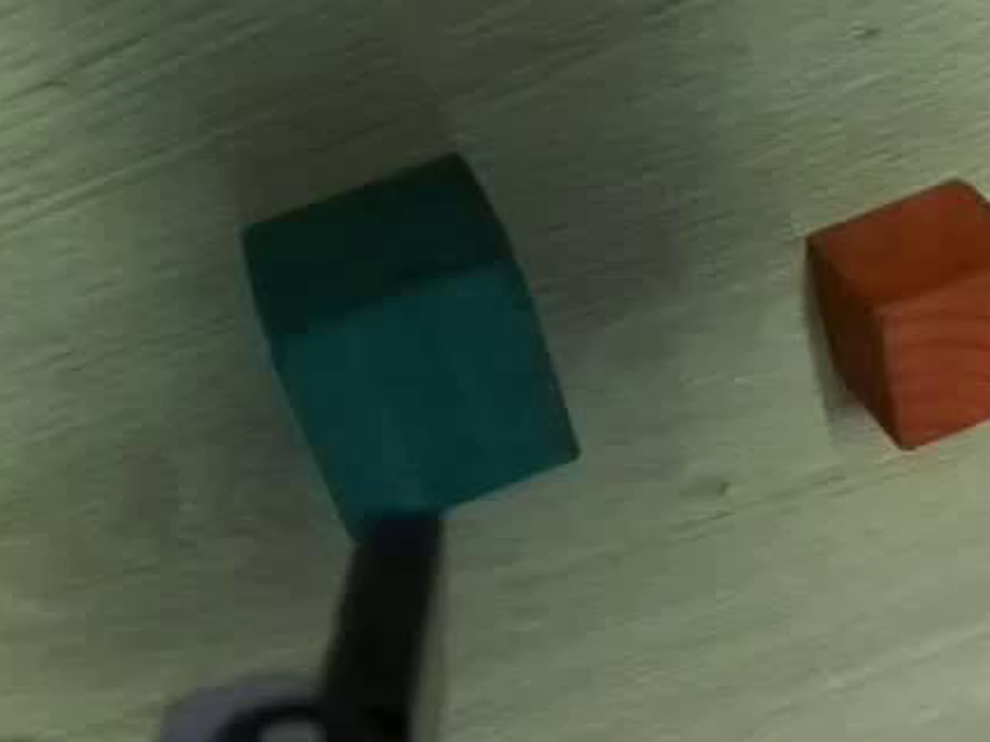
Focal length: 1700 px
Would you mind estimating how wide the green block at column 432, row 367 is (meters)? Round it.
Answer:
Around 0.05 meters
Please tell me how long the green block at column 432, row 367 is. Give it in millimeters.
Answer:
Around 68 millimeters
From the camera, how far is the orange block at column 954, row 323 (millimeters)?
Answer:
Around 363 millimeters
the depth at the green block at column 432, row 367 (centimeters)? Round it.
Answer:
Around 32 centimeters
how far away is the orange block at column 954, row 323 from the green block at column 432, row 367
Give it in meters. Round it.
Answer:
Around 0.12 meters
